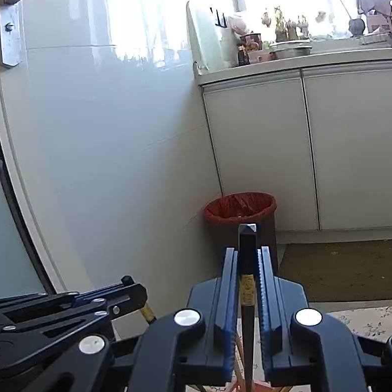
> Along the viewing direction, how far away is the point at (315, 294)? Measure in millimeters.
About 964 mm.
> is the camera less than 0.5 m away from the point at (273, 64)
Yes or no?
No.
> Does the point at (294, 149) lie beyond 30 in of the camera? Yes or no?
Yes.
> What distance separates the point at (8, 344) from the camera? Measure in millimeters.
About 105 mm.
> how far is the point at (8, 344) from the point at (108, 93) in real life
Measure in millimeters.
About 726 mm.
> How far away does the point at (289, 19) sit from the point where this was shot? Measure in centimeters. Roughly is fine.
About 144 cm.
